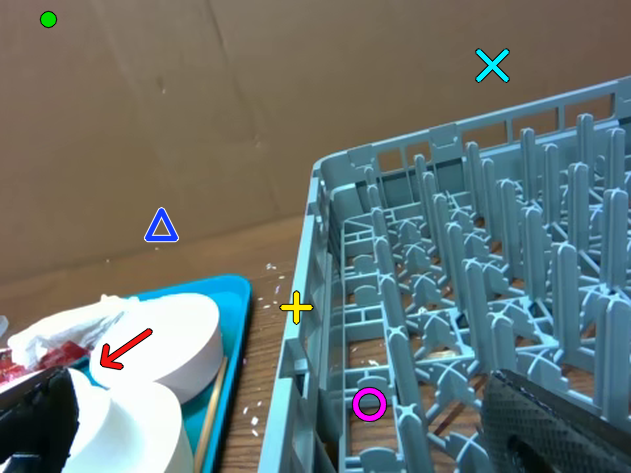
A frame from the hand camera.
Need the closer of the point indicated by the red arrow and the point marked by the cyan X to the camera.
the point indicated by the red arrow
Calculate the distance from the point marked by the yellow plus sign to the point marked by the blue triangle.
around 0.465 m
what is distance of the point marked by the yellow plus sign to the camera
around 0.263 m
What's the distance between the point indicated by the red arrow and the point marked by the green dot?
around 0.454 m
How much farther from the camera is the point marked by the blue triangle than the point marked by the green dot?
around 0.144 m
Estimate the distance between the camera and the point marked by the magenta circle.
around 0.311 m
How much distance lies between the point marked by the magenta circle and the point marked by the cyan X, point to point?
around 0.430 m
